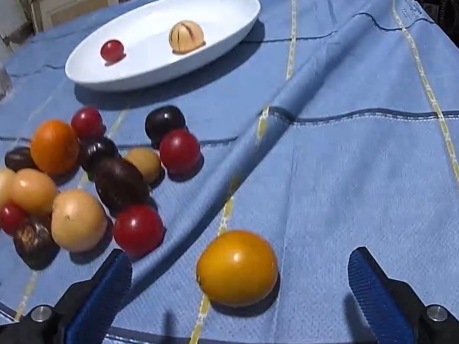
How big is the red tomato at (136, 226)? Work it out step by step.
Physical span ≈ 2.8 cm
Endpoints: (126, 209), (151, 251)
Apparent span = sqrt((151 - 126)^2 + (251 - 209)^2) = 49 px
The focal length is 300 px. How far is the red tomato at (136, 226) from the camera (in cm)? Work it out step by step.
Distance = focal length * physical span / apparent span = 300 * 2.8 / 49 = 17.1 cm
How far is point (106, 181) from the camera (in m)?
0.179
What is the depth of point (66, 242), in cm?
16.3
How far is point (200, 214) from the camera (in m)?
0.178
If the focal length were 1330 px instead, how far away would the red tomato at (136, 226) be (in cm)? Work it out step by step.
Distance = focal length * physical span / apparent span = 1330 * 2.8 / 49 = 76.0 cm
